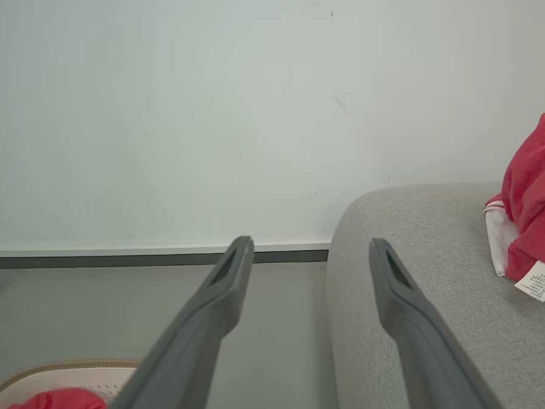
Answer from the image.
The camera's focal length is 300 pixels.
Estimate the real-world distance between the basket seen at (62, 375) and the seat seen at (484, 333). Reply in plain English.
My estimate is 562 millimeters.
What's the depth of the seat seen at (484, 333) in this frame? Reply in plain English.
Depth: 205 millimeters.
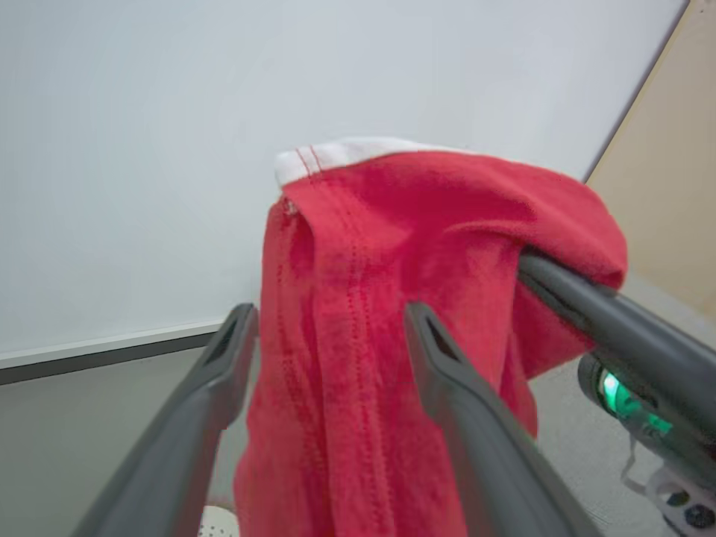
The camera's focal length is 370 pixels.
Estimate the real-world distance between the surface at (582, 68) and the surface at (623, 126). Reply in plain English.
My estimate is 311 millimeters.
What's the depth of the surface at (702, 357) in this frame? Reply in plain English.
Depth: 112 millimeters.
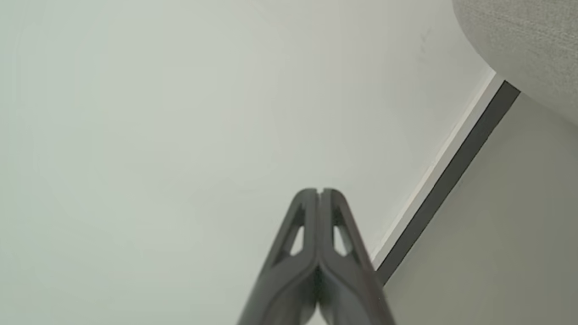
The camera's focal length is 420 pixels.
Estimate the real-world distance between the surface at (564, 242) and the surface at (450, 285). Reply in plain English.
My estimate is 231 millimeters.
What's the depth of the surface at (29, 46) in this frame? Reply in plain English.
Depth: 633 millimeters.
